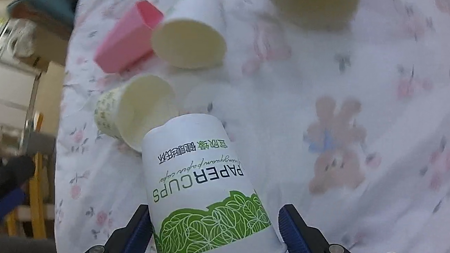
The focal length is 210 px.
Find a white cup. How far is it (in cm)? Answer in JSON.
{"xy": [214, 232], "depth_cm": 7.9}
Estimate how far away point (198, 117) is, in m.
0.110
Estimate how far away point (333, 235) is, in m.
0.126
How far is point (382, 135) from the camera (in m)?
0.127
